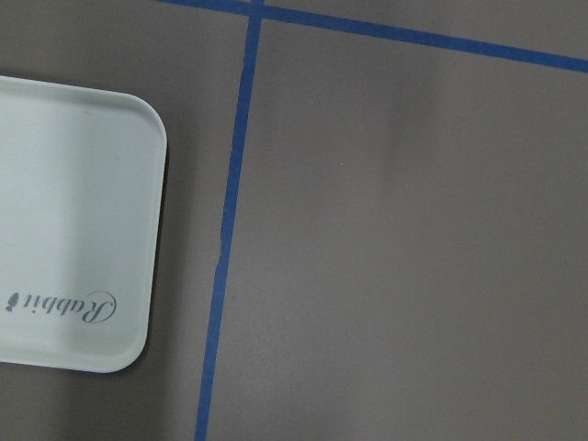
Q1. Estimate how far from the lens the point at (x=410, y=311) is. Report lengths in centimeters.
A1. About 36.7 cm from the camera.

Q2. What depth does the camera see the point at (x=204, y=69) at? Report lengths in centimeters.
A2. 33.6 cm, roughly.

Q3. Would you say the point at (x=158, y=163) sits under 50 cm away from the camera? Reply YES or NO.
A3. YES

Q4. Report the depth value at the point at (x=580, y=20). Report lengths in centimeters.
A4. 34.6 cm, roughly.

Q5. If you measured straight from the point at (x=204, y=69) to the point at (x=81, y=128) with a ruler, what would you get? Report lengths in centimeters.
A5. That's roughly 10.8 cm.

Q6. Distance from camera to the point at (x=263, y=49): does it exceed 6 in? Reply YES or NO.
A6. YES

